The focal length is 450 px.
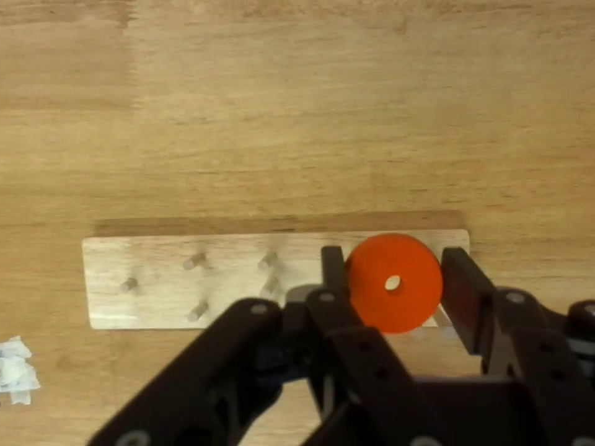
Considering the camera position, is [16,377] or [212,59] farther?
[16,377]

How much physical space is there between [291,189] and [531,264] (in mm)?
142

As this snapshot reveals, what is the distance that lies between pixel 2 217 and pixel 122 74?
11.3 cm

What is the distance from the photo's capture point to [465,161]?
0.816 feet

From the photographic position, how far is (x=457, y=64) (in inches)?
9.57

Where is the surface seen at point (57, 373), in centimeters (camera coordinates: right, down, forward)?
(-14.8, 9.3, 28.5)

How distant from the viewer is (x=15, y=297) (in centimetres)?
28.1

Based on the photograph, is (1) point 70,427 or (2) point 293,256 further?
(1) point 70,427

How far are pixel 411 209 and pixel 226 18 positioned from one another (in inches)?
5.78

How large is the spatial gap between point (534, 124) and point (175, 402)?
0.235 meters

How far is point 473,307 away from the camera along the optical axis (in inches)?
5.31

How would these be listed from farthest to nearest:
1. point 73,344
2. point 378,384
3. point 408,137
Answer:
1. point 73,344
2. point 408,137
3. point 378,384

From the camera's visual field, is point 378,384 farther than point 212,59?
No

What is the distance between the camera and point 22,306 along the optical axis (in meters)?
0.282

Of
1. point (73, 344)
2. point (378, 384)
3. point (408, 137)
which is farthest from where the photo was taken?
point (73, 344)

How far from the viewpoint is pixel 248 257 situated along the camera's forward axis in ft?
0.834

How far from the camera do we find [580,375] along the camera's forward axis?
0.086 meters

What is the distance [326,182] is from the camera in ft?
0.843

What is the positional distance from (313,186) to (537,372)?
182mm

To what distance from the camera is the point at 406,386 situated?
83mm

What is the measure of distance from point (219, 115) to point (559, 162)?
0.189 metres

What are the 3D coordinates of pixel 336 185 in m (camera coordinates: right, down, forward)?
(0.022, -0.021, 0.257)

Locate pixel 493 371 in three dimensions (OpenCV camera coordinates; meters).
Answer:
(0.050, 0.038, 0.113)
